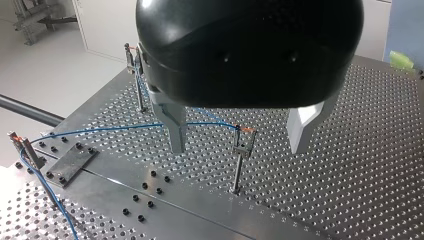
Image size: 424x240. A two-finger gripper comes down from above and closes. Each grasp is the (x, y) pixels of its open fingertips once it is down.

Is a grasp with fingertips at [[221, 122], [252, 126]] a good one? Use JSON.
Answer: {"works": false, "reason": "misses"}

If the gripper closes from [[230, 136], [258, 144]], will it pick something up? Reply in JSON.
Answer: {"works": true}

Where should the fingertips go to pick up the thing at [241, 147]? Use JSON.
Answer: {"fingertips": [[227, 137], [260, 144]]}

